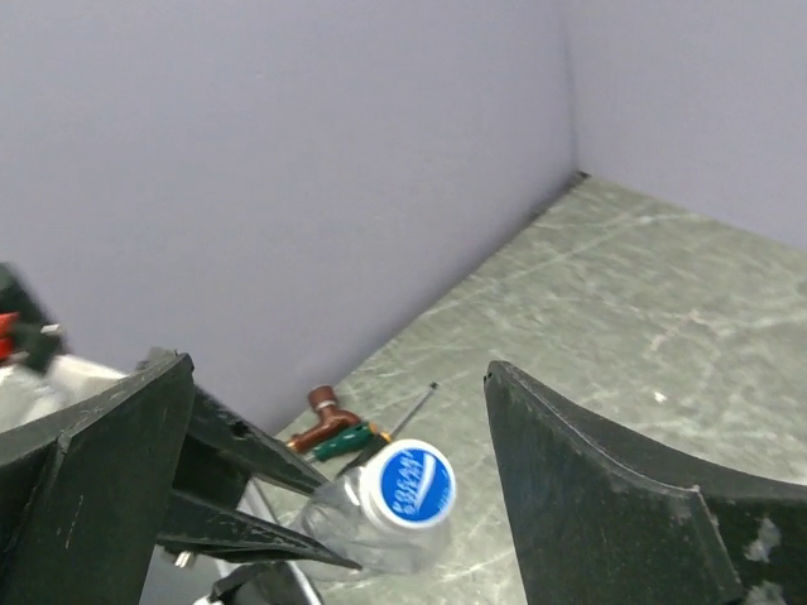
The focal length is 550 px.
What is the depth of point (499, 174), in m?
0.828
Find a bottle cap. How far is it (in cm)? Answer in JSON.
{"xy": [408, 476], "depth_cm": 18.9}
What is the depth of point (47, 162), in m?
0.513
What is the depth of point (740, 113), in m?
0.632
